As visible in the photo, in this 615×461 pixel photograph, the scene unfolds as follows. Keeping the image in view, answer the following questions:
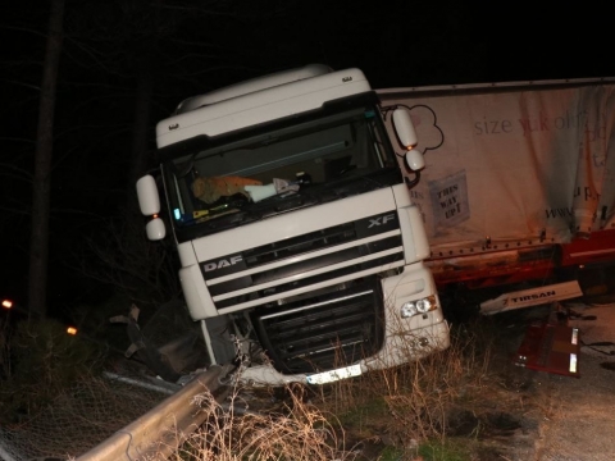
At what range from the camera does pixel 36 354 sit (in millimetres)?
9556

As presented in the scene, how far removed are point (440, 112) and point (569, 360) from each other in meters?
4.04

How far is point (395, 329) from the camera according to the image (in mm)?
7883

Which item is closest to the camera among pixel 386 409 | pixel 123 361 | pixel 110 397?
pixel 386 409

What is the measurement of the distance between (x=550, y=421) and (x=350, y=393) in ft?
5.20

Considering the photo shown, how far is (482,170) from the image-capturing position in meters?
11.7

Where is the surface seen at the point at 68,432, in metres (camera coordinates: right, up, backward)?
(-2.14, -1.81, -7.86)

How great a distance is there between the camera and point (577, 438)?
21.5 ft

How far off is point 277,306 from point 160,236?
1.33 meters

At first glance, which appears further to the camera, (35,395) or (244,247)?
(35,395)

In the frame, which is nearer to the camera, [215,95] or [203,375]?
[203,375]

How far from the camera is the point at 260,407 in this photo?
7.96m

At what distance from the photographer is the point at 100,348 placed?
10.8 m

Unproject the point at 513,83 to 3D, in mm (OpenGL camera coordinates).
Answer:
(2732, 1951, -11899)

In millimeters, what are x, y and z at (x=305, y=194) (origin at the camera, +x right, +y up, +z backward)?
(-18, 326, -7901)

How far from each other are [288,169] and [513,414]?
300 cm

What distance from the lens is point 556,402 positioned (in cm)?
750

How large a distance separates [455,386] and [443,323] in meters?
0.97

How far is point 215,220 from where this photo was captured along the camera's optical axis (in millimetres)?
7980

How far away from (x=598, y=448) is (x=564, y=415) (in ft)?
2.78

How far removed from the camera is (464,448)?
605 cm

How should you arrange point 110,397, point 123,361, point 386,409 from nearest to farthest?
point 386,409
point 110,397
point 123,361

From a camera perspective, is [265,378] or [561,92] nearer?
[265,378]
